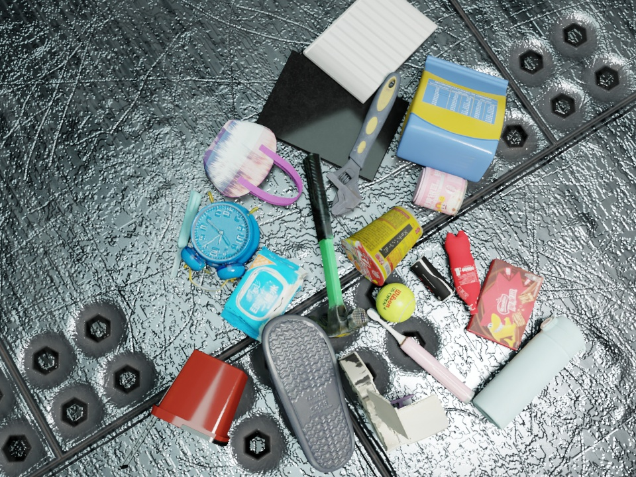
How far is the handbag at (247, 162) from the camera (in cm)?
104.6
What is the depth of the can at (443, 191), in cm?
103.6
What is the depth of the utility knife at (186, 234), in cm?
104.5
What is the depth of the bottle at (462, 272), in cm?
102.4
